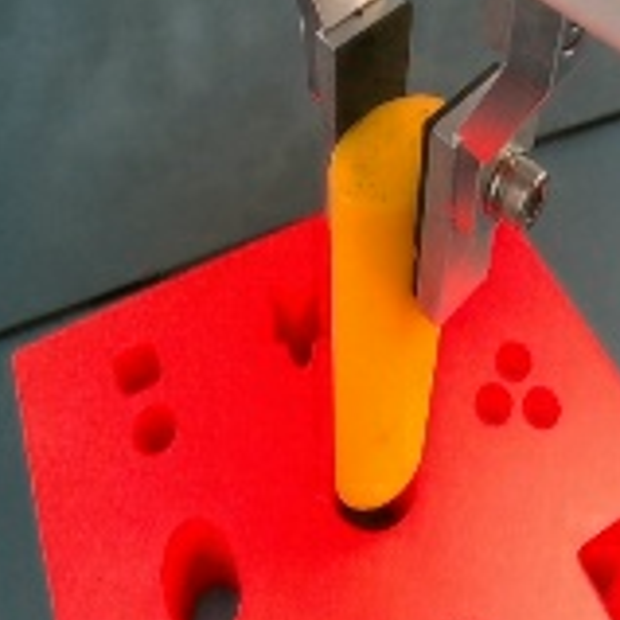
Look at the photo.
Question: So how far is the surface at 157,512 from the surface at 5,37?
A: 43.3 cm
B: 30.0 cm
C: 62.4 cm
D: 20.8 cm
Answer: D

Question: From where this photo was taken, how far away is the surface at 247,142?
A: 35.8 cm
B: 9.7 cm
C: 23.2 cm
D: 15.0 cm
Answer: A

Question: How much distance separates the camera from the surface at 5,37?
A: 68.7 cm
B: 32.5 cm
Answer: B

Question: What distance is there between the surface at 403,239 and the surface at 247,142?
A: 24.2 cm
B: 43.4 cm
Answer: A

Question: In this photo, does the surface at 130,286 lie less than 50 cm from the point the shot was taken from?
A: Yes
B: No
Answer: A

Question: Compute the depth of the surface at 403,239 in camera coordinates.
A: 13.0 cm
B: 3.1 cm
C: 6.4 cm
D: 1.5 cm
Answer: A

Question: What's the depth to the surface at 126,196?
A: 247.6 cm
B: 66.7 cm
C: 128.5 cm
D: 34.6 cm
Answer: D

